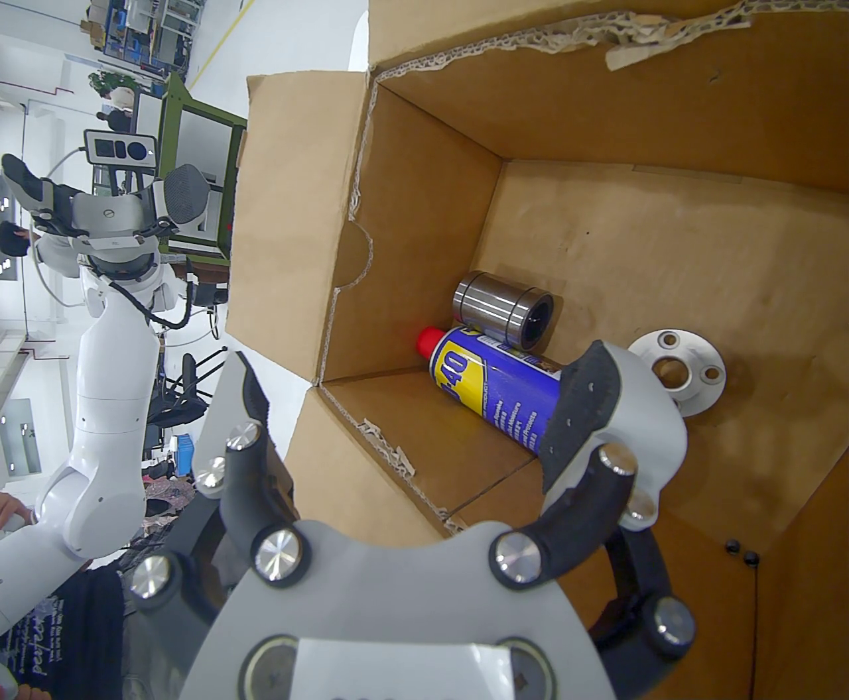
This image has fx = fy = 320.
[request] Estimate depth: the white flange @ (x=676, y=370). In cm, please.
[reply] 20.0 centimetres.
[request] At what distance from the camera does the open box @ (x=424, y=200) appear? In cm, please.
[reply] 25.4 centimetres.
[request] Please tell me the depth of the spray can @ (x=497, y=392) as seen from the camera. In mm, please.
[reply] 240 millimetres.
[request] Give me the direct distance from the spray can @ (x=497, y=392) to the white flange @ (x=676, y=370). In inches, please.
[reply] 4.7 inches.
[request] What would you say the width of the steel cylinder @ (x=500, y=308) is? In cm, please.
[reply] 4.8 centimetres.
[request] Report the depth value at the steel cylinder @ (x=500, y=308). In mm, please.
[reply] 249 millimetres.
